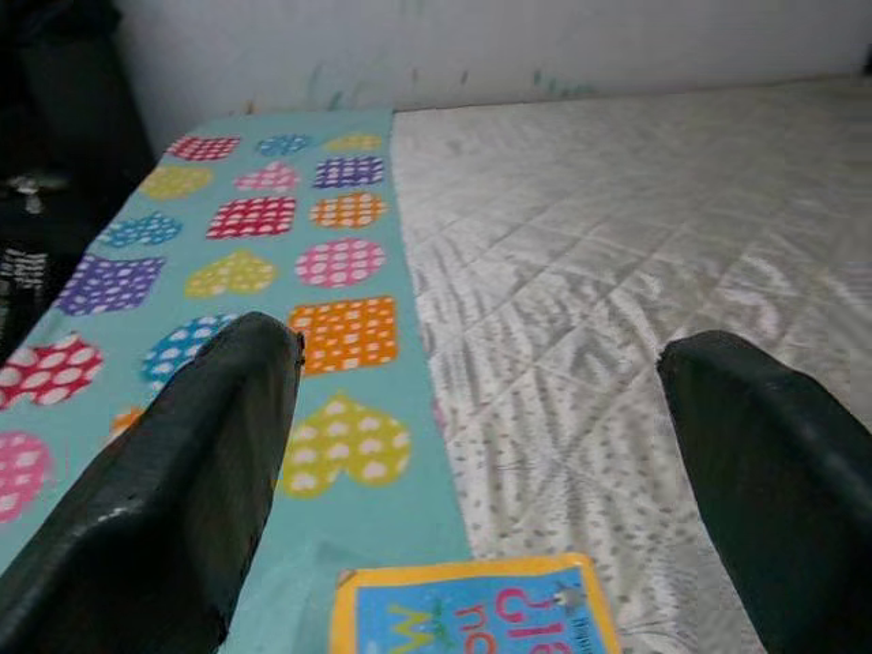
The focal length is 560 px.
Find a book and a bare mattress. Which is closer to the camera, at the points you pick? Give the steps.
Book: at (537, 605), depth: about 38.6 cm
Bare mattress: at (586, 232), depth: about 82.9 cm
Compare the depths: 38.6 < 82.9
Answer: book
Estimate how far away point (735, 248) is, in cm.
77.4
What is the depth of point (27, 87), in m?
0.949
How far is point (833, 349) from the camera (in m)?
0.599
